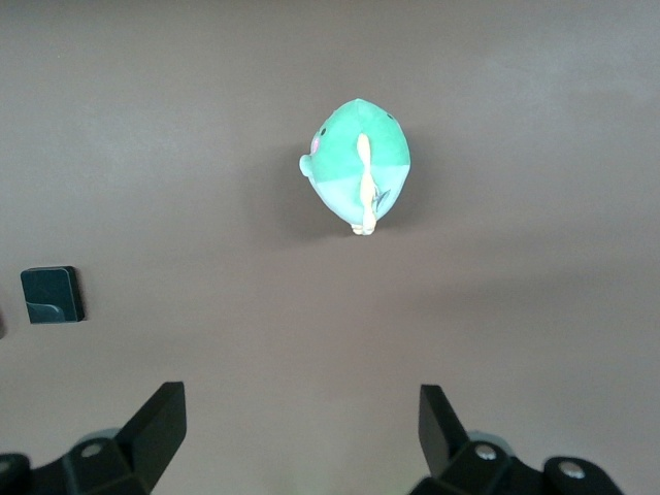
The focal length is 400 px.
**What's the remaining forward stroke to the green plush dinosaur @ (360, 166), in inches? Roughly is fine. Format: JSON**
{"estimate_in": 9}

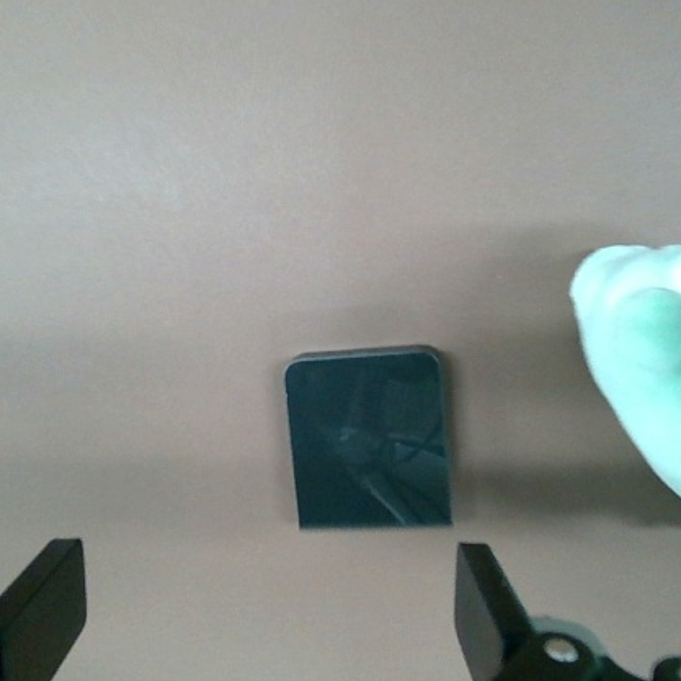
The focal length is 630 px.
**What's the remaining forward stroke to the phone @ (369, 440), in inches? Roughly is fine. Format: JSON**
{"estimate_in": 5}

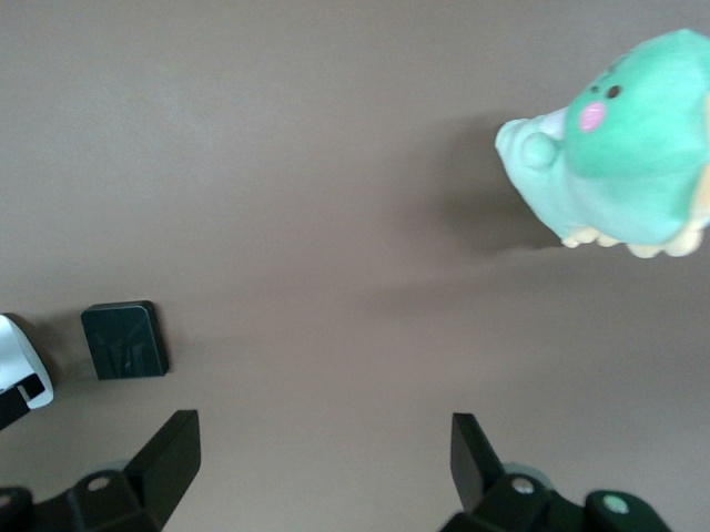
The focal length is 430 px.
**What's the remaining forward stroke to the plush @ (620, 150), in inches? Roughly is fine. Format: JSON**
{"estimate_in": 4}

